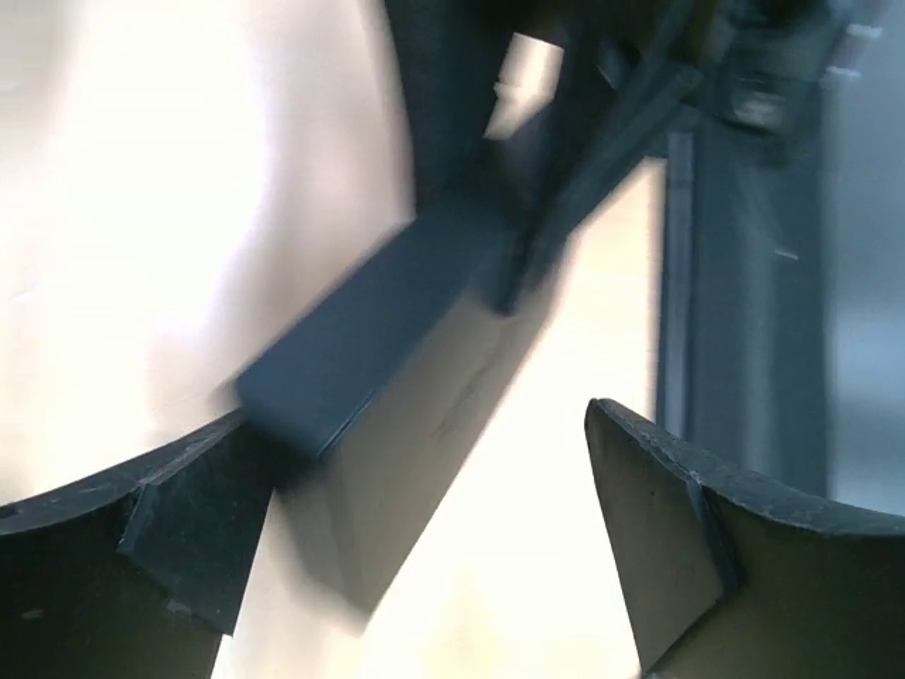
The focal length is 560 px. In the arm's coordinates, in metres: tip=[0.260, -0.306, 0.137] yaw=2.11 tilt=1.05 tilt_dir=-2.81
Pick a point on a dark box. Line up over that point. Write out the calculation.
Dark box: pixel (375, 355)
Spot straight below the gripper: (433, 407)
Gap right in the image ≈ -0.021 m
Gap up in the image ≈ 0.010 m
Image right, in the arm's axes = (cos(yaw), sin(yaw)) = (cos(2.11), sin(2.11)) = (-0.513, 0.858)
Image up, in the arm's axes = (-sin(yaw), cos(yaw)) = (-0.858, -0.513)
Move = gap right × image right + gap up × image up = -0.021 × (-0.513, 0.858) + 0.010 × (-0.858, -0.513) = (0.002, -0.023) m
Goal = tip + move = (0.260, -0.306) + (0.002, -0.023) = (0.262, -0.329) m
Length of the move = √(0.002² + (-0.023)²) = 0.023 m
Lined up to begin with (within 0.02 m)? 0.023 ≥ 0.02, so no
